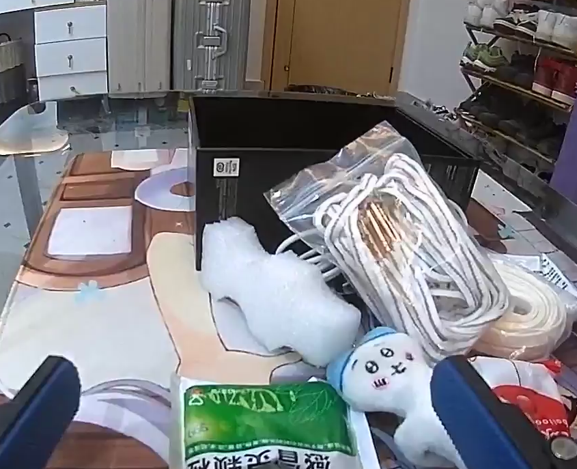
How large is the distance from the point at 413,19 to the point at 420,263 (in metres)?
2.73

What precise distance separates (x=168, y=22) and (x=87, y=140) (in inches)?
60.59

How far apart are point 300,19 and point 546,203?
2.26 metres

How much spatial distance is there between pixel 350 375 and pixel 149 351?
0.301 feet

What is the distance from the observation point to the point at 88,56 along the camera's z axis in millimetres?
1636

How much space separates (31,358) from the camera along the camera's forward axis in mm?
163

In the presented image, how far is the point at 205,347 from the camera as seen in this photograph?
0.19 metres

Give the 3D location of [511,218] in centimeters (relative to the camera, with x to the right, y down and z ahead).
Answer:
(21.4, -1.6, 36.0)

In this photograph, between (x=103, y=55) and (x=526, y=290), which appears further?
(x=103, y=55)

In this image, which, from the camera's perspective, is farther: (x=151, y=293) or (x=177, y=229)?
(x=177, y=229)

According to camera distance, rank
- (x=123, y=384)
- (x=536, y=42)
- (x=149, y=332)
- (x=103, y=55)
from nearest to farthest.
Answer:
(x=123, y=384) → (x=149, y=332) → (x=536, y=42) → (x=103, y=55)

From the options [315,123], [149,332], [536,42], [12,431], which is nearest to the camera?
[12,431]

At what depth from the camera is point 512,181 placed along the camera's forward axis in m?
0.46

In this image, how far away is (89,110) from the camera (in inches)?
20.09

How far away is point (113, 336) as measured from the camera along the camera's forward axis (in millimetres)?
185

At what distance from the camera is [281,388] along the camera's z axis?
6.53 inches

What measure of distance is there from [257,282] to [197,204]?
59 mm

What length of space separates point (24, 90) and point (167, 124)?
5.915 feet

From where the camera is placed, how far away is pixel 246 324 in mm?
206

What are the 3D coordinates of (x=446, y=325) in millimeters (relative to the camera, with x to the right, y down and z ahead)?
(71, 40, 176)

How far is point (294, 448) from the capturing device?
13.1 centimetres

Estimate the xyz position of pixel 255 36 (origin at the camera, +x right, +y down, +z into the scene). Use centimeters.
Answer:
(-17.8, -116.6, 227.4)
